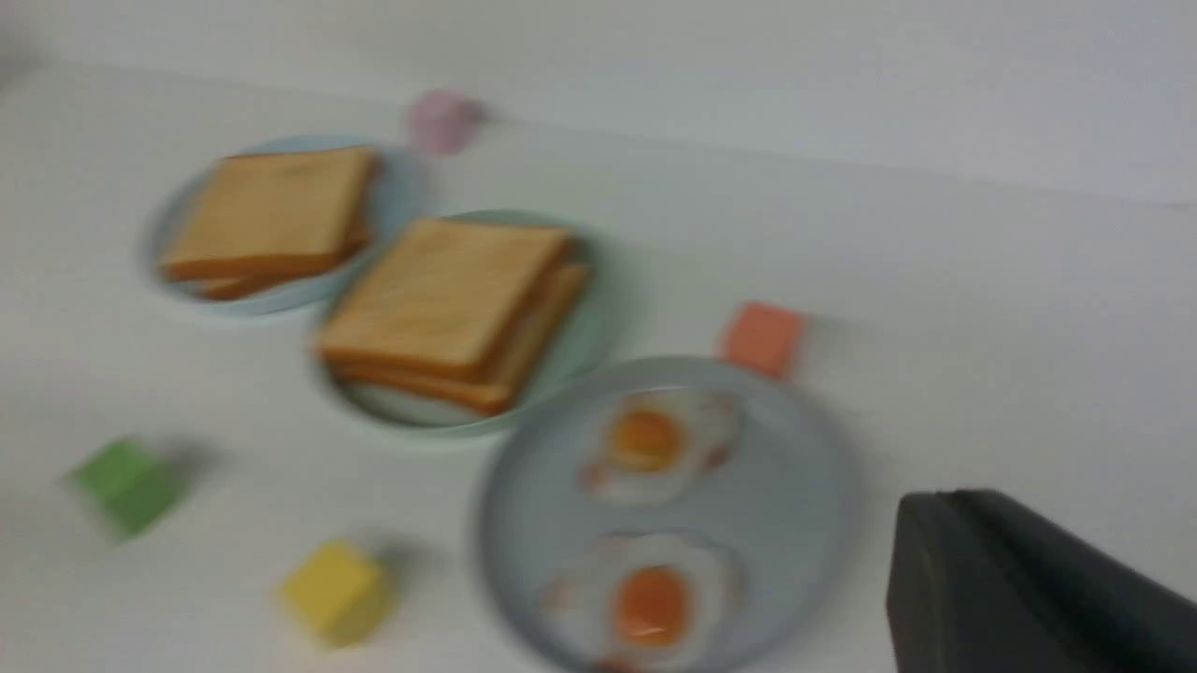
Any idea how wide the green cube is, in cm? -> 4.5 centimetres.
